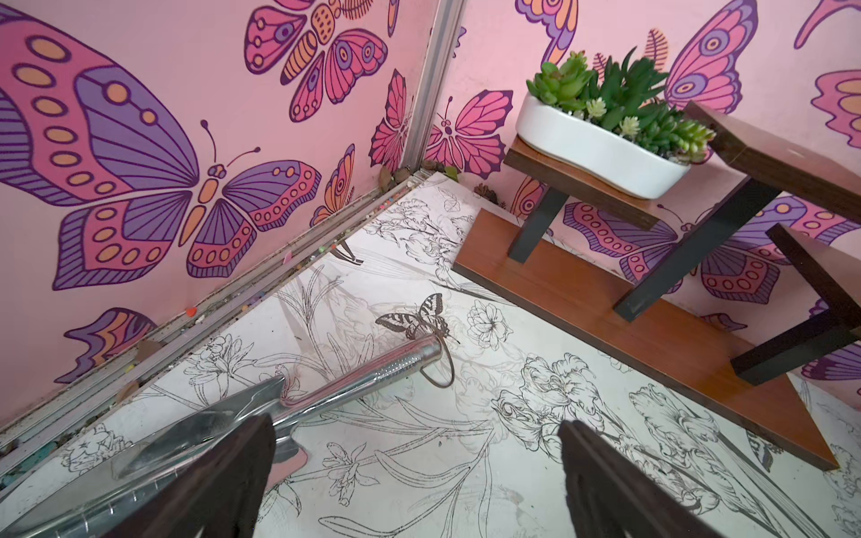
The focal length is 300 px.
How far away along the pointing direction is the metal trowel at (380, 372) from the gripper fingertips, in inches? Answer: Looks like 4.7 in.
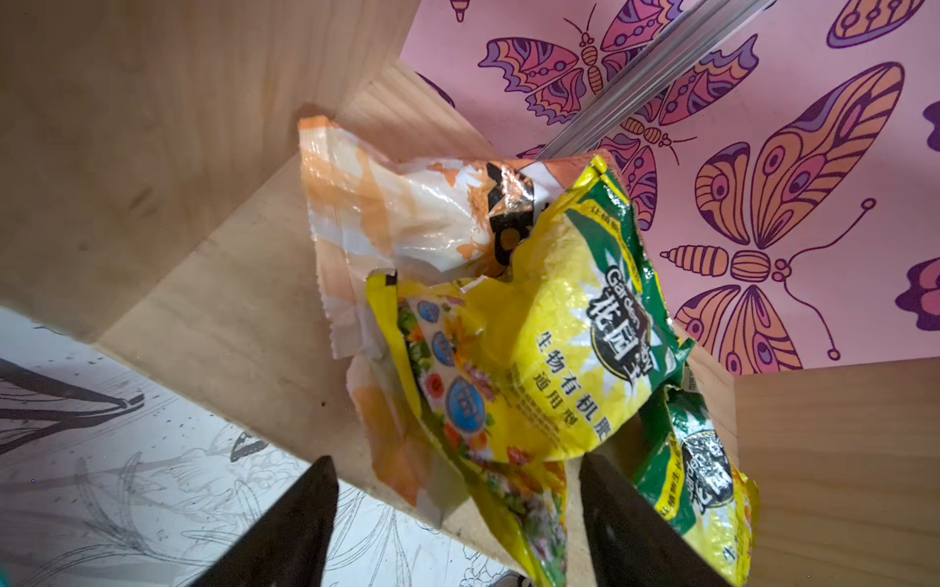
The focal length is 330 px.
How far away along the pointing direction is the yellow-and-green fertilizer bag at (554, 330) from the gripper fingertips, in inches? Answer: Looks like 1.4 in.
